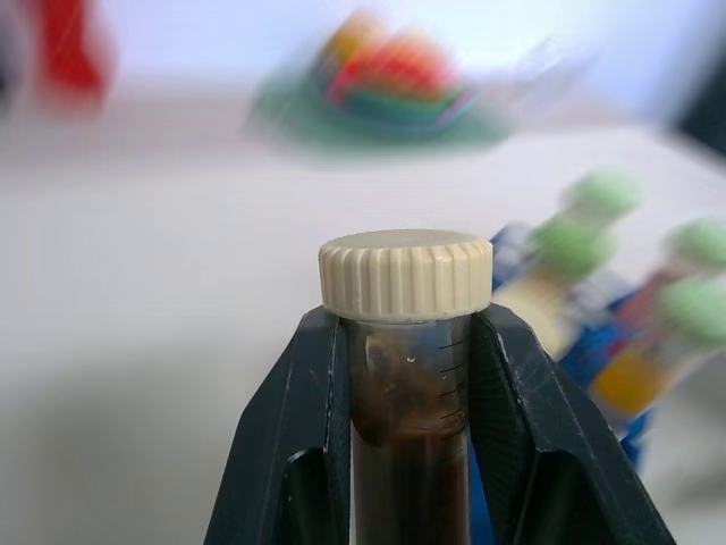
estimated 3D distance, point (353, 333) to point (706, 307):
18.2 cm
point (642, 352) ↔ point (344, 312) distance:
19.6 cm
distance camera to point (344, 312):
8.1 cm
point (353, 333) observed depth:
8.1 cm
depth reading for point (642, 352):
21.5 cm
